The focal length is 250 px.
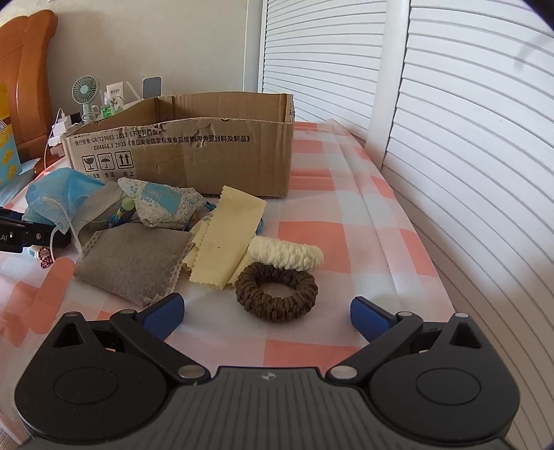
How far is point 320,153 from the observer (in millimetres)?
351

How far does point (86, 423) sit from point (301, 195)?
0.816 feet

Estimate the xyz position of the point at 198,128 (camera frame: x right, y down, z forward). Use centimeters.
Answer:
(-6.1, -9.5, 20.5)

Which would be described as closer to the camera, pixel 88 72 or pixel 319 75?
pixel 319 75

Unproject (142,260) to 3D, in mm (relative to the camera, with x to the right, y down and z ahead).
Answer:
(-85, 15, 159)

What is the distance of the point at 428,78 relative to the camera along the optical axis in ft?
0.814

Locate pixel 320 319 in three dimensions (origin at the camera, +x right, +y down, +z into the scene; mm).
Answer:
(31, 48, 147)

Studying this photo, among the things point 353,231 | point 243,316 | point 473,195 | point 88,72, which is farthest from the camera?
point 88,72

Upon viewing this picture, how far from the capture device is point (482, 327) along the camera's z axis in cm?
23.6

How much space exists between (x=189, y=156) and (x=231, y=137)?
44mm

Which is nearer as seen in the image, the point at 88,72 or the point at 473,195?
the point at 473,195

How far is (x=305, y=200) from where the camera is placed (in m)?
0.248

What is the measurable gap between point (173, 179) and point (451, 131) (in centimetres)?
33.3

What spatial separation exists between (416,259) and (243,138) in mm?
178

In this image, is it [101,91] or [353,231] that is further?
[101,91]

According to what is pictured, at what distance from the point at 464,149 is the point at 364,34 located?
31.9 cm

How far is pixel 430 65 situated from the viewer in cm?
23.5

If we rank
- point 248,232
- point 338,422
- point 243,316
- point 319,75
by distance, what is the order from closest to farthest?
point 338,422 → point 243,316 → point 248,232 → point 319,75

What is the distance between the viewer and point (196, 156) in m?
0.222

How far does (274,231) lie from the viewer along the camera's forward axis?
0.697ft

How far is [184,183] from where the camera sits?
24.0 cm

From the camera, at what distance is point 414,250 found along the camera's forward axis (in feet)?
0.642

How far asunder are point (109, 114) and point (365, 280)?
2.961 ft
